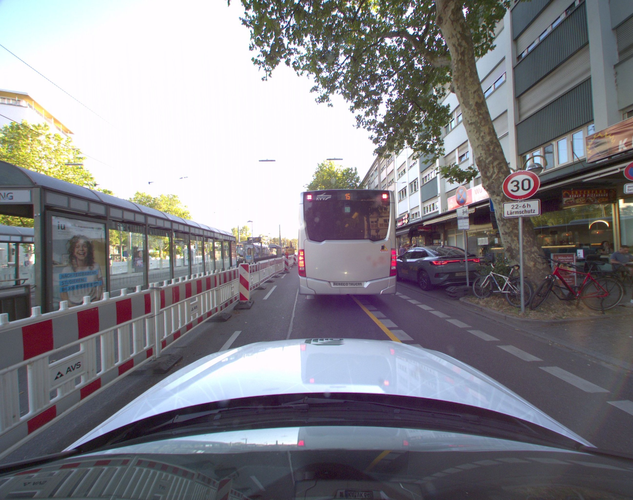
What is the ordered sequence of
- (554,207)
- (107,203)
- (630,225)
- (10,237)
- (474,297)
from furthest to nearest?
(10,237)
(554,207)
(630,225)
(474,297)
(107,203)

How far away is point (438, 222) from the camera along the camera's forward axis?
1872cm

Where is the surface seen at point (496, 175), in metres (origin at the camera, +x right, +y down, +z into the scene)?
(3.97, -1.63, 5.38)

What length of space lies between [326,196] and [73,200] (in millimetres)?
5220

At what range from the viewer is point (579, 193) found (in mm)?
8027

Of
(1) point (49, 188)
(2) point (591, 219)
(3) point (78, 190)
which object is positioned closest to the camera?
(1) point (49, 188)

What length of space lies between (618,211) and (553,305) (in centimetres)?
640

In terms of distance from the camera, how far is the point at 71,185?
4.98m

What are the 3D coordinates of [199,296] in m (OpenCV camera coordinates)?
(-2.31, 0.89, 4.51)

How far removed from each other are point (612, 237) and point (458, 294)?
631 centimetres

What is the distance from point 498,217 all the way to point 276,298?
6.26 m

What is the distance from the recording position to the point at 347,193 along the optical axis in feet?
19.9

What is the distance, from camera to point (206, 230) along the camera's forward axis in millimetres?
11256

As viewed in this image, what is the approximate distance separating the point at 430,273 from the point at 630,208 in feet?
22.8

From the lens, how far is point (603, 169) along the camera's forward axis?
6.56 m

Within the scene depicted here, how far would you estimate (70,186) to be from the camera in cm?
492

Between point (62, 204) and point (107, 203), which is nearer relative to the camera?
point (62, 204)

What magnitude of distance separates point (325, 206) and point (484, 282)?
190 inches

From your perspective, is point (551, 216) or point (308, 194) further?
point (551, 216)

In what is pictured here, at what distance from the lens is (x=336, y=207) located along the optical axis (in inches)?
236

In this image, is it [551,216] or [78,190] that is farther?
[551,216]

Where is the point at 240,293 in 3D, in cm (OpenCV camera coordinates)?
(-226, 126, 669)

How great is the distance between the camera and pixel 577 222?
15.0 metres
